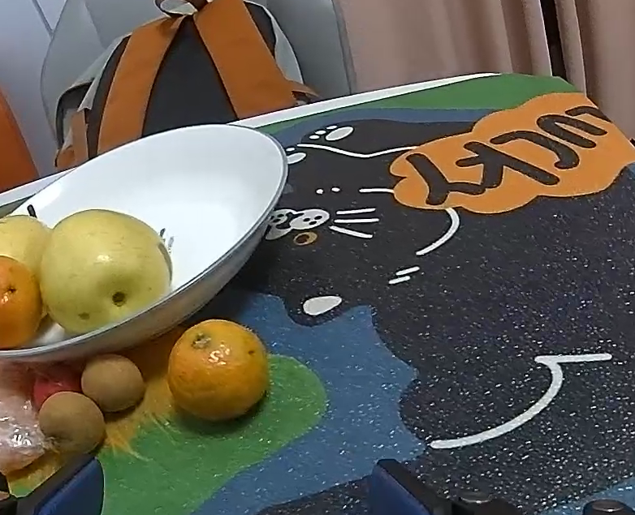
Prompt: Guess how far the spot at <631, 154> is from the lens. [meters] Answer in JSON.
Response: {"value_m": 0.30}

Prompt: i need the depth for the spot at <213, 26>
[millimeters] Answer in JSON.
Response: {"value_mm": 711}

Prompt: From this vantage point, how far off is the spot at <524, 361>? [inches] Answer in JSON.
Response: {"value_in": 8}

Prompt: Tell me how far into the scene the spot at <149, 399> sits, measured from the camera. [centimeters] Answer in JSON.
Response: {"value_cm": 25}

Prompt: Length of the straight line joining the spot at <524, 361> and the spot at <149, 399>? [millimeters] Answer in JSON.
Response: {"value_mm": 155}

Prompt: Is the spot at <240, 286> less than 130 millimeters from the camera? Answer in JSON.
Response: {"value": false}

